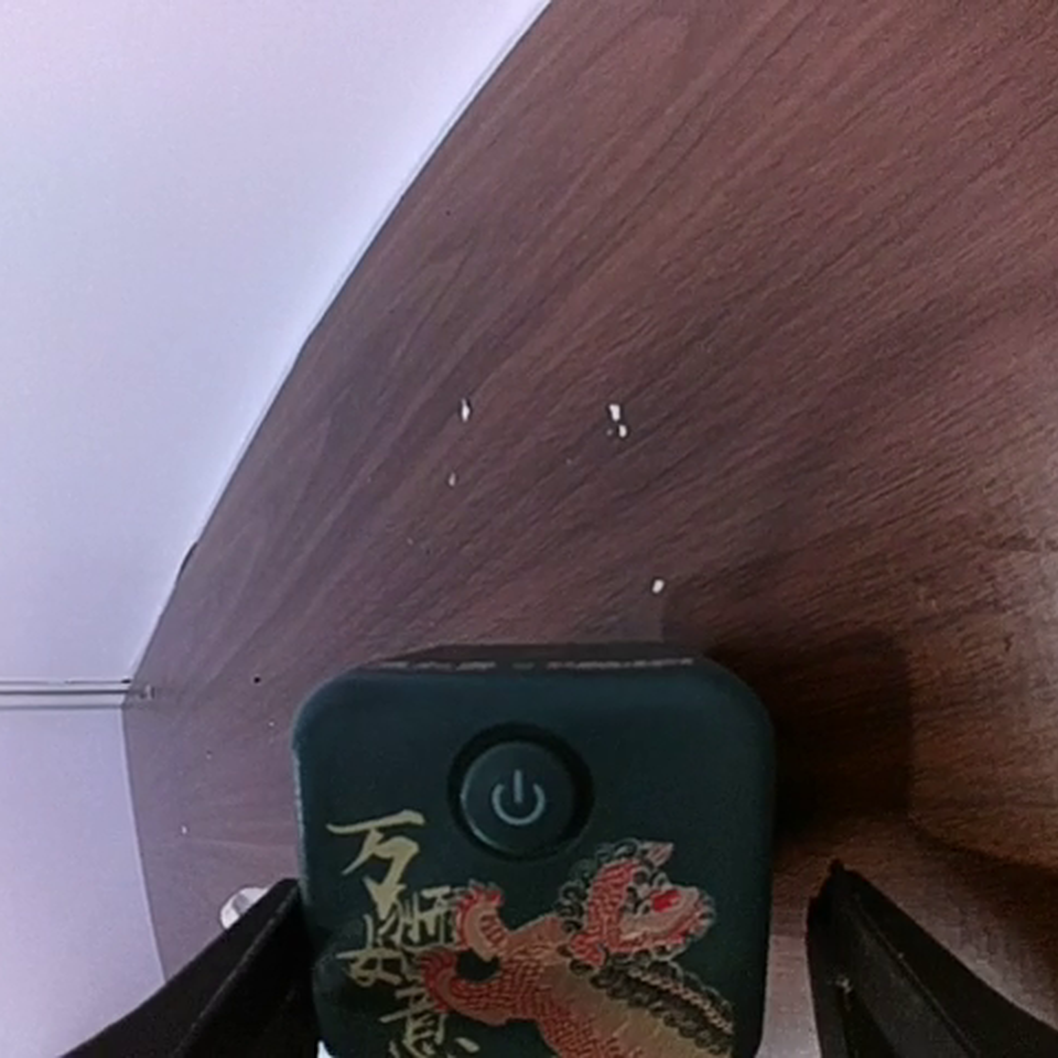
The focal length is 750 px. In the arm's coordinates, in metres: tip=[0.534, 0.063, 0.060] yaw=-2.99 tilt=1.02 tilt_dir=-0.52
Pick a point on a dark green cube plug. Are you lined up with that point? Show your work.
Dark green cube plug: at (534, 849)
Going straight down, the gripper lands at: (567, 924)
Offset right in the picture ~ 0.015 m (as if seen from straight overhead; perspective puts the point's pixel left of the landing spot)
Offset up in the picture ~ 0.018 m
Picture right, in the arm's axes = (cos(yaw), sin(yaw)) = (cos(-2.99), sin(-2.99)) = (-0.989, -0.151)
Picture up, in the arm's axes = (-sin(yaw), cos(yaw)) = (0.151, -0.989)
Move = offset right * picture right + offset up * picture up = 0.015 * (-0.989, -0.151) + 0.018 * (0.151, -0.989) = (-0.012, -0.020) m
Goal = tip + move = (0.534, 0.063) + (-0.012, -0.020) = (0.522, 0.043) m
Distance to move = sqrt((-0.012)**2 + (-0.020)**2) = 0.023 m
Lined up (within 0.02 m)? 0.023 >= 0.02, so no
